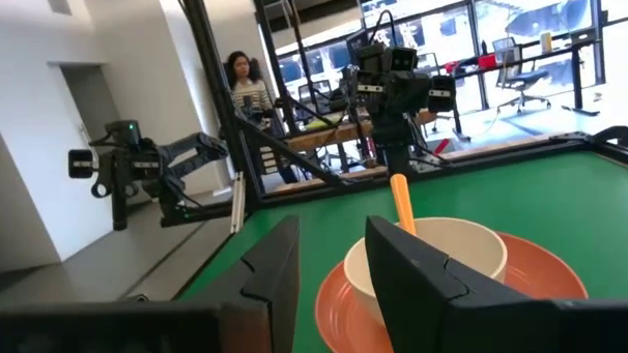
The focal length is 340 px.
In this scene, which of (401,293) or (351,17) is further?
(351,17)

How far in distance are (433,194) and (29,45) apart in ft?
12.328

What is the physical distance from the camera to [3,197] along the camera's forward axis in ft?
8.936

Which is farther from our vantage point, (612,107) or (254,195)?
(612,107)

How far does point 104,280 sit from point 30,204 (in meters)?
1.261

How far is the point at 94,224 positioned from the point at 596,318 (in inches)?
151.99

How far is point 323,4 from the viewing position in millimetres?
4284

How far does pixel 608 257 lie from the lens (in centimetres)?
36.3

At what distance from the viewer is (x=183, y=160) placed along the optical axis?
3.026ft

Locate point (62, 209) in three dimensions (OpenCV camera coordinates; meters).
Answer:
(-2.231, 0.295, 2.941)

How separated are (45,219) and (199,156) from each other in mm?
2710

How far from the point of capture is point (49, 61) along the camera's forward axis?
10.028 ft

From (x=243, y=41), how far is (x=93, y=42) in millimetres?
1615

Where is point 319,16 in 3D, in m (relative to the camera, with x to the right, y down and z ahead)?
(0.073, -2.073, 4.323)

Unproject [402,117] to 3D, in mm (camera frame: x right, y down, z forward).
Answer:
(184, -123, 702)

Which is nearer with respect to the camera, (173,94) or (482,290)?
(482,290)

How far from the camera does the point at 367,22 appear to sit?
165.71 inches

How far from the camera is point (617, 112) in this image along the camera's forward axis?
314.3 centimetres

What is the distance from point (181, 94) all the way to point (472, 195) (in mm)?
3578

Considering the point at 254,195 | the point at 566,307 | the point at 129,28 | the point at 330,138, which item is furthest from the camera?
the point at 129,28

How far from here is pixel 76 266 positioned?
248.3cm

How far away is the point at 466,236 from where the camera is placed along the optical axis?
350 mm

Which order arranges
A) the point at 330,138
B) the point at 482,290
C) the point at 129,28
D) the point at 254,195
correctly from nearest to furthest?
the point at 482,290, the point at 254,195, the point at 330,138, the point at 129,28
